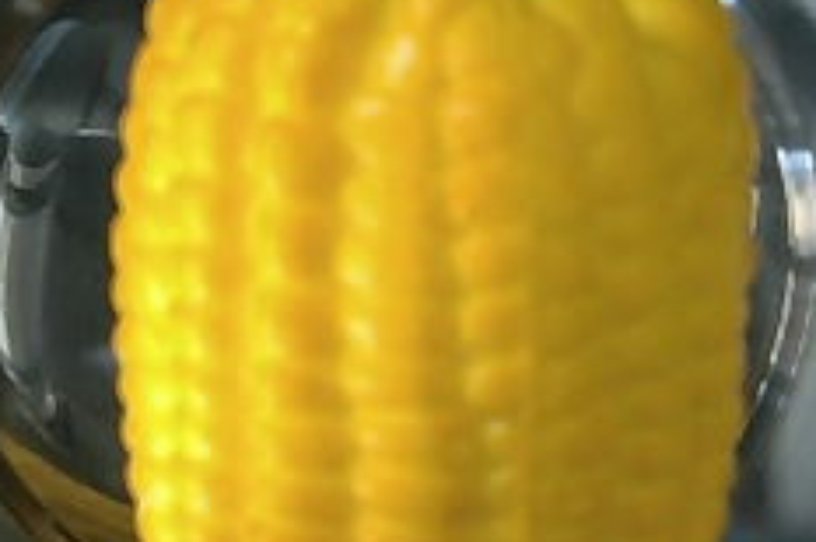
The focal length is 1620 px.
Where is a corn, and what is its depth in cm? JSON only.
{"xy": [432, 257], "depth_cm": 11.4}
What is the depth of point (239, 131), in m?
0.12
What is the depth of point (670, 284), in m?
0.12
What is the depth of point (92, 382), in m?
0.25
